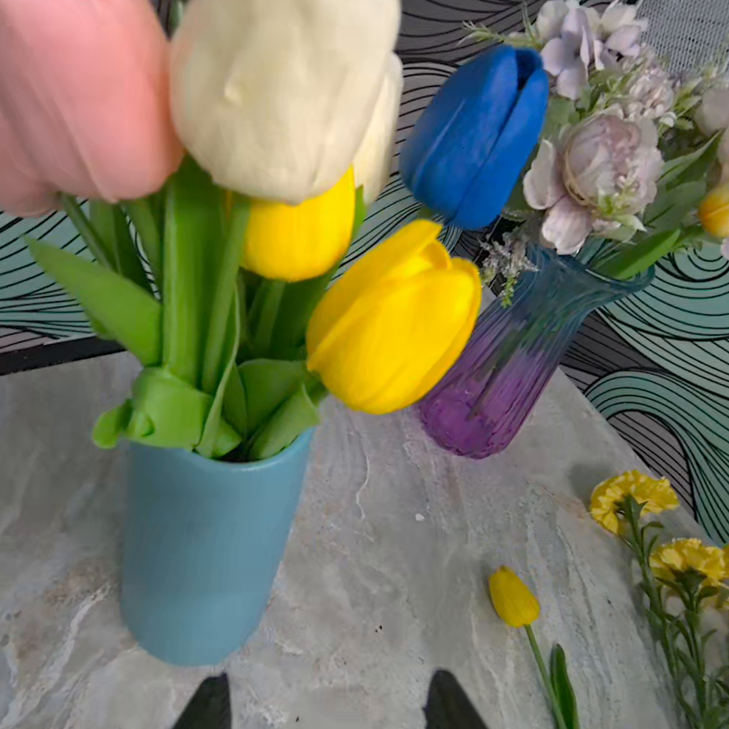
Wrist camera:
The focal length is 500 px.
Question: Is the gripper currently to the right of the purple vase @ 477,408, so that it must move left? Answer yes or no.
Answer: No.

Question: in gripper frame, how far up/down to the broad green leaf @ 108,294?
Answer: Up 5.6 cm.

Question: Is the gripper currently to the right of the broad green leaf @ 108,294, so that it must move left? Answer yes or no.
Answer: Yes.

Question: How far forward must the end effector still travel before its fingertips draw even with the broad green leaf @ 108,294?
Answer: 5.7 cm.

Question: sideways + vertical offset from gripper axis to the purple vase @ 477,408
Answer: Right 14.1 cm, down 12.5 cm.

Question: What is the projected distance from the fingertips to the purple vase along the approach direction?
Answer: 35.5 cm.

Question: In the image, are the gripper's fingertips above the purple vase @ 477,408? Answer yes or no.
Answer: No.

